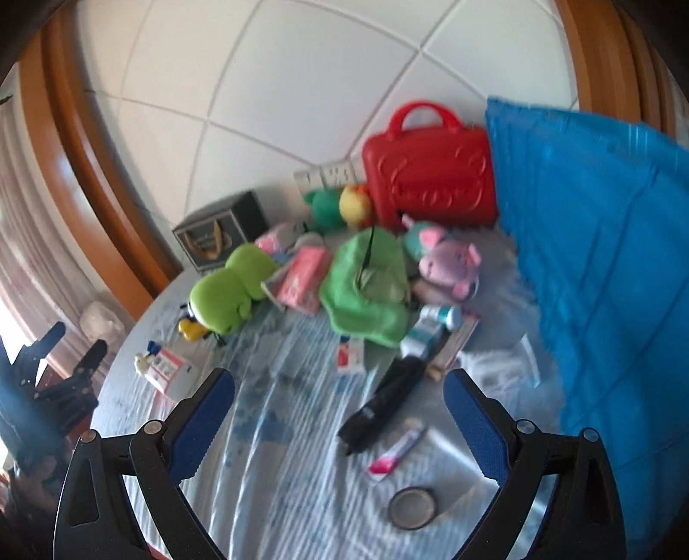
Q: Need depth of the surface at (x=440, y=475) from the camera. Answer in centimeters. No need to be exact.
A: approx. 24 centimeters
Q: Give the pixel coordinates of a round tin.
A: (x=411, y=508)
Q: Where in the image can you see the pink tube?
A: (x=396, y=452)
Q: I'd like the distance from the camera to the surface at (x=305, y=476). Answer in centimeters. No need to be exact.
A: approx. 28 centimeters
